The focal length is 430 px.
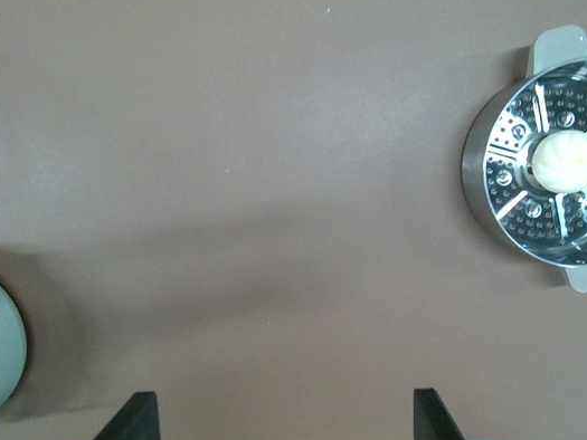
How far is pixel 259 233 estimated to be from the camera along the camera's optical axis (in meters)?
0.586

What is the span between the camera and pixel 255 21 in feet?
1.805

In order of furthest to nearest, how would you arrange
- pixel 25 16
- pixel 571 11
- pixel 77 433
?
1. pixel 77 433
2. pixel 25 16
3. pixel 571 11

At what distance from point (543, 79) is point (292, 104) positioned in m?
0.310

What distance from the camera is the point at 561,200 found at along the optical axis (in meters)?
0.554

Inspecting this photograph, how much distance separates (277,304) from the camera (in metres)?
0.597

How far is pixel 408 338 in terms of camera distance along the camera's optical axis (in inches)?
23.36

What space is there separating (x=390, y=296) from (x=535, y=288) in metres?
0.200

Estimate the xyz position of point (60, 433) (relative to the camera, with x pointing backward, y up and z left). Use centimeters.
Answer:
(-64.2, -31.8, 34.5)

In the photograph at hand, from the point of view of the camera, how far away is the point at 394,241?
0.577 meters

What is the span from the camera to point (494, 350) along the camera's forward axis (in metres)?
0.589

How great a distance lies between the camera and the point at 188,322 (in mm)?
608

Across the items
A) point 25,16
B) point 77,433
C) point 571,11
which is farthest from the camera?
point 77,433

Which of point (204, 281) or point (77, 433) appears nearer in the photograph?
point (204, 281)

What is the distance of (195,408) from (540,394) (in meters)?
0.503

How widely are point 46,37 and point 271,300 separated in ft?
1.453

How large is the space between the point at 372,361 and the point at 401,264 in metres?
0.146

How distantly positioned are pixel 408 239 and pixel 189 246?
29.6 cm

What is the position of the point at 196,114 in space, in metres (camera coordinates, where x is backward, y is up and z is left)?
(-0.570, 0.136, 0.124)

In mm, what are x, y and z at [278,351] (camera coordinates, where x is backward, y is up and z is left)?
(-606, -186, 20)

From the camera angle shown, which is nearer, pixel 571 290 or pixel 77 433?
pixel 571 290

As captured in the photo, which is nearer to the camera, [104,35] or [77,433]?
[104,35]

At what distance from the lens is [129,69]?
0.567 meters
